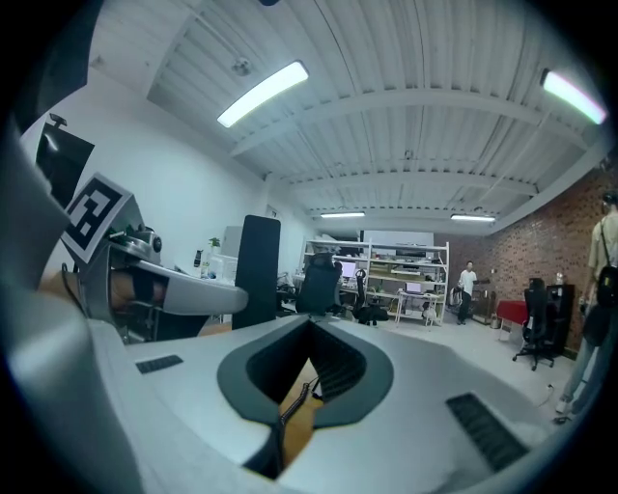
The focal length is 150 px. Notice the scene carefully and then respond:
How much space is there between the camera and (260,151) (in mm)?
2267

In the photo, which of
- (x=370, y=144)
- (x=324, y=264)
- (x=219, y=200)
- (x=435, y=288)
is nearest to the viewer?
(x=324, y=264)

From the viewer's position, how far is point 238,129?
1757 mm

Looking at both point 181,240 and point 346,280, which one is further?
point 346,280

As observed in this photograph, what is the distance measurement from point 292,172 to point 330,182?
0.819 m

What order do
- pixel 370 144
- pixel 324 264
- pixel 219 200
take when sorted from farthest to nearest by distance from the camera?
1. pixel 219 200
2. pixel 370 144
3. pixel 324 264

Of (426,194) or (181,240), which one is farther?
(426,194)

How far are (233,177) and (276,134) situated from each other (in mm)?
1149

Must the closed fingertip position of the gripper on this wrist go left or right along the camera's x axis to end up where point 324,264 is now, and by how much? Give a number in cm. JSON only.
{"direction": "right", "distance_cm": 15.1}

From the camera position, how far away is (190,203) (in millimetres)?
1705

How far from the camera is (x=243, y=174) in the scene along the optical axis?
2448 mm

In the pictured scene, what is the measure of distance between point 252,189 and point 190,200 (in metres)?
1.206

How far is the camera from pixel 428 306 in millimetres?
2748

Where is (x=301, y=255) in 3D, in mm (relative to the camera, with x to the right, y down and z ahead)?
(-240, 264, 3969)

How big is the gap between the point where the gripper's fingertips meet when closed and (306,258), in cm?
399.8

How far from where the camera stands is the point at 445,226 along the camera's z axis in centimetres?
297.1

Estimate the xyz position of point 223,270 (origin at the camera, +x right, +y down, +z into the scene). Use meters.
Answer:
(-0.834, 0.241, 1.269)

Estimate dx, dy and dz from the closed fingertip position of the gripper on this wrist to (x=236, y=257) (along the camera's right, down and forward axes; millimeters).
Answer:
(-1041, 110, 1813)

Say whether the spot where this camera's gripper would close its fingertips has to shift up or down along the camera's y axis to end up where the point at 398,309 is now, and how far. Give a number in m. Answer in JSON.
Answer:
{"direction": "down", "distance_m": 1.367}

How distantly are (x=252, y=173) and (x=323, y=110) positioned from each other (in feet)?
6.074

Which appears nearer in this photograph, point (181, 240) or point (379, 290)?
point (181, 240)

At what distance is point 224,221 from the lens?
86.62 inches

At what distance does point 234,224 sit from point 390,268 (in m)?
3.435

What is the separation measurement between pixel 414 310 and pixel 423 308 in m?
0.223

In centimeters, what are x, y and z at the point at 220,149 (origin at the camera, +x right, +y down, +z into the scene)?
(-152.1, -163.7, 197.1)

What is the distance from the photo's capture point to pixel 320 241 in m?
4.197

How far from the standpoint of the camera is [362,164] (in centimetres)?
221.3
